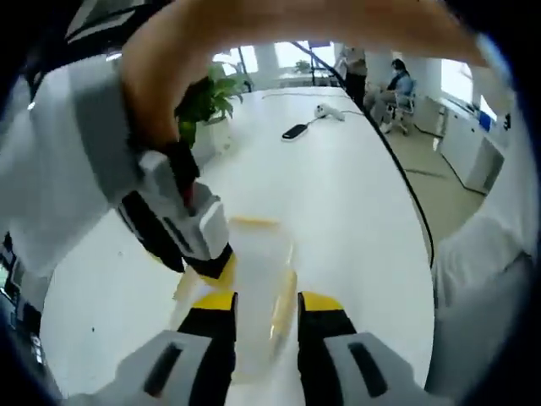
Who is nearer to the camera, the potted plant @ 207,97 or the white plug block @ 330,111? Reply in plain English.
The potted plant is nearer.
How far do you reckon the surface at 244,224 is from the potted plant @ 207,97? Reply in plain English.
Roughly 34.0 cm in a straight line.
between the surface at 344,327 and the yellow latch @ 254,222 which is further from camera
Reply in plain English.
The yellow latch @ 254,222, I'd say.
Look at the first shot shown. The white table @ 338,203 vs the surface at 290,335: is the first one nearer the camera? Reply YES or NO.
NO
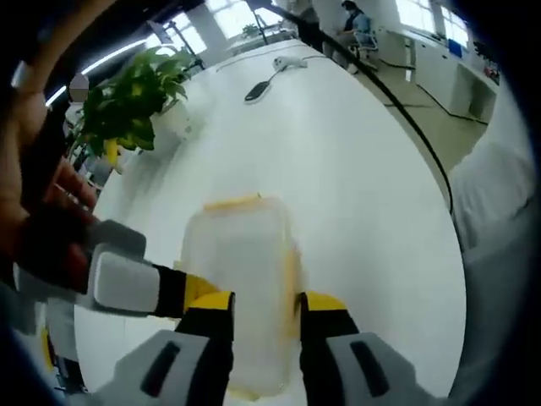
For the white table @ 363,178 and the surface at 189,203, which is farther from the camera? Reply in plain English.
The surface at 189,203 is farther.
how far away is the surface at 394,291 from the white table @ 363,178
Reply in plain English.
15.0 cm or so.
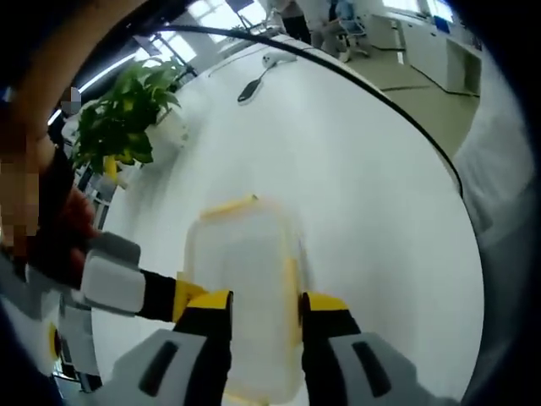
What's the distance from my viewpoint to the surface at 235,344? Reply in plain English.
The depth is 17.0 cm.
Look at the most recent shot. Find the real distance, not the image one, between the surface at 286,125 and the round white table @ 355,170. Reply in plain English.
It's about 15.7 cm.
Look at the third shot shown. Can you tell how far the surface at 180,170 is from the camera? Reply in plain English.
I'd estimate 39.6 cm.
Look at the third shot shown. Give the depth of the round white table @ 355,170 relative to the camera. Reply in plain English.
About 20.3 cm from the camera.
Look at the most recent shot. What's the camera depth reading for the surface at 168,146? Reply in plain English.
I'd say 39.6 cm.
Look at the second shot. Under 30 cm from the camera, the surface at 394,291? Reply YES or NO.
YES
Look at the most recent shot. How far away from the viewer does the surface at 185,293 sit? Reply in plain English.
It's about 8.2 cm away.
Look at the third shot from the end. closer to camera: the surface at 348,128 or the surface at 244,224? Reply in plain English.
Looks like the surface at 244,224.
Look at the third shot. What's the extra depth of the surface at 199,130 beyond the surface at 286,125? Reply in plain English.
Looks like 15.4 cm.
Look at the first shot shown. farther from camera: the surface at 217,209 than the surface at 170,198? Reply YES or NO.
YES
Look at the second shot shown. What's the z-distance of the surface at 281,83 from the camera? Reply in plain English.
43.6 cm, roughly.
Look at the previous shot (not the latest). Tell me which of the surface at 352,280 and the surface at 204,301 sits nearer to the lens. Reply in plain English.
It's the surface at 204,301.
